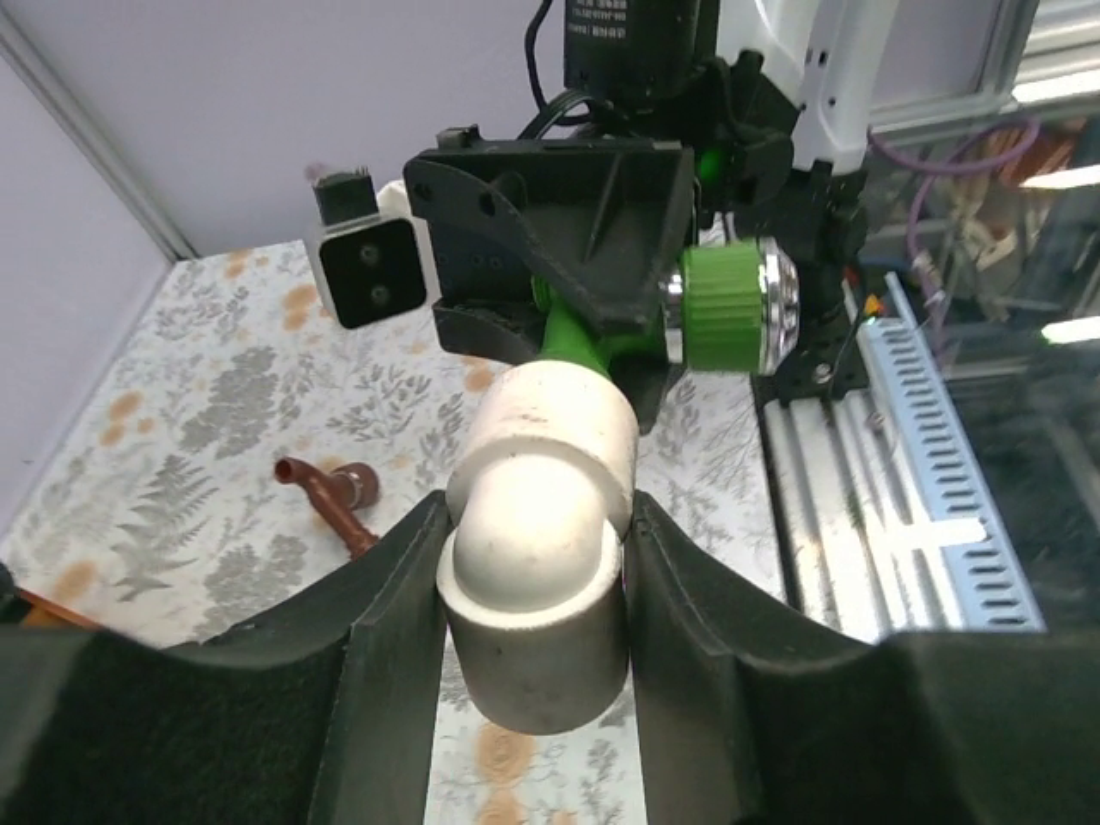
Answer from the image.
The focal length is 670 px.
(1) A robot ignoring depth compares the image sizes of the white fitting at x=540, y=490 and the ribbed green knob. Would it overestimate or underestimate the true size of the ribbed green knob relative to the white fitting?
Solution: Underestimate
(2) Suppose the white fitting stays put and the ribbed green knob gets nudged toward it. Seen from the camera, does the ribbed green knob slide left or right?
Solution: Left
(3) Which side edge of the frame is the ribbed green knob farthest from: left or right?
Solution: Left
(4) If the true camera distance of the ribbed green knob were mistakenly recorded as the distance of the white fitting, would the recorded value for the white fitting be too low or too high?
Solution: Too high
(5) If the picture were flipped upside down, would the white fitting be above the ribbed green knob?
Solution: Yes
